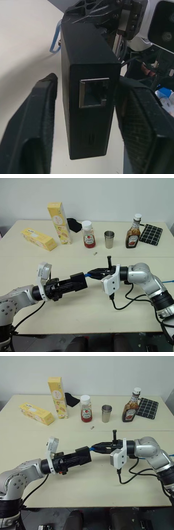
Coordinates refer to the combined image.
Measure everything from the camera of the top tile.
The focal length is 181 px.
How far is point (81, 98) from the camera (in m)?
0.082
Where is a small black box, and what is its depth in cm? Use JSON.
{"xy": [88, 87], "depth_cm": 8.0}
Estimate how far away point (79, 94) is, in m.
0.081
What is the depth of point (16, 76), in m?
0.269
